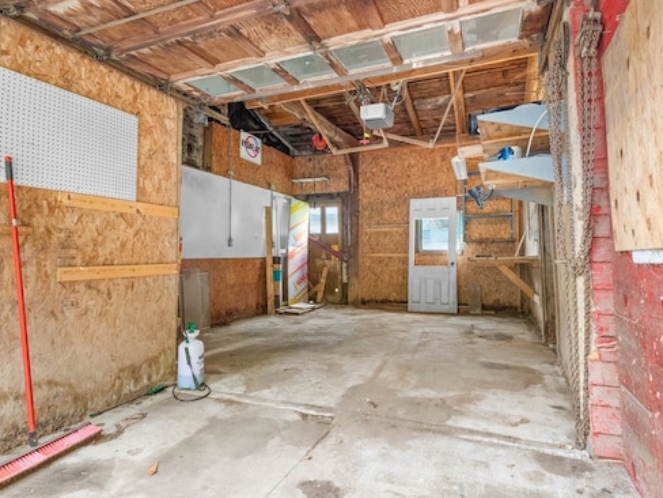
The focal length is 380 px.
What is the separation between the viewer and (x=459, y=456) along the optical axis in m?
1.98

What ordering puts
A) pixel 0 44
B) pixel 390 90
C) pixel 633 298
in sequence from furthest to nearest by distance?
pixel 390 90 → pixel 0 44 → pixel 633 298

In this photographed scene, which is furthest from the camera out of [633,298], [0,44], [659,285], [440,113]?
[440,113]

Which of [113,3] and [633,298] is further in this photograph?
[113,3]

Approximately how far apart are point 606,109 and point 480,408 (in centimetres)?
190

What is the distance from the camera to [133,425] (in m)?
2.33

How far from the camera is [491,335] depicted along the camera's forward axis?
4.85 metres

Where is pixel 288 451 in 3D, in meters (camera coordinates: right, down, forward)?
(-0.23, 1.06, 2.04)

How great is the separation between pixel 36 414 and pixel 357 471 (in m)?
1.78

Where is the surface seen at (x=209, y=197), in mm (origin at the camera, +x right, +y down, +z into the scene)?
(-1781, -753, 5501)

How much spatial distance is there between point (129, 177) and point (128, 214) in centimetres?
26

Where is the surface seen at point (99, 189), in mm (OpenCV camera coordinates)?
(-1515, -389, 2446)

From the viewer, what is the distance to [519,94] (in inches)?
208

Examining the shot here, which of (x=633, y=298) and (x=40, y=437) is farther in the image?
(x=40, y=437)

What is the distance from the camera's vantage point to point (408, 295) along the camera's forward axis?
23.3 ft

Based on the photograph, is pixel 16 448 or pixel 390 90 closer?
pixel 16 448

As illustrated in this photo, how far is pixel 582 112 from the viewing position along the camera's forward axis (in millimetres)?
1894

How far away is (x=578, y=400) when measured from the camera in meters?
2.09

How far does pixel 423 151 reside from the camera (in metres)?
7.13

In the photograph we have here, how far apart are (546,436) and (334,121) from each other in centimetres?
558

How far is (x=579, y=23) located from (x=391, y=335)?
3.72m

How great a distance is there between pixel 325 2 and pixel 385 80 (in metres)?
1.25

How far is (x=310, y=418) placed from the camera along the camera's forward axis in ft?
7.97
